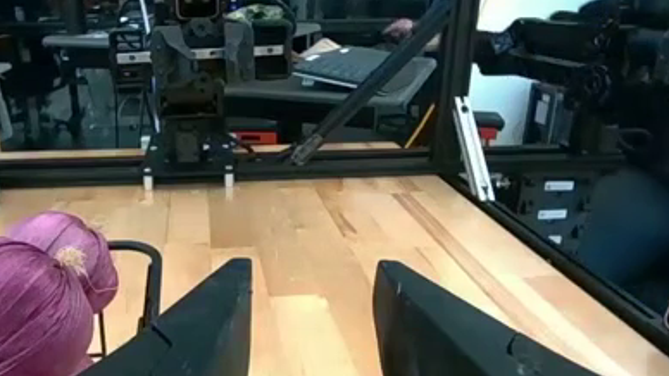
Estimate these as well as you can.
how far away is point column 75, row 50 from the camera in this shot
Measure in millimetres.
1209
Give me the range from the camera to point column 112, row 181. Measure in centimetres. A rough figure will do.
74
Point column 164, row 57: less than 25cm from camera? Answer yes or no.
No.
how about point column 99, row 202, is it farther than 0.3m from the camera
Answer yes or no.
Yes.
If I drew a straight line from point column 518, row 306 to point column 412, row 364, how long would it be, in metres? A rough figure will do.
0.43
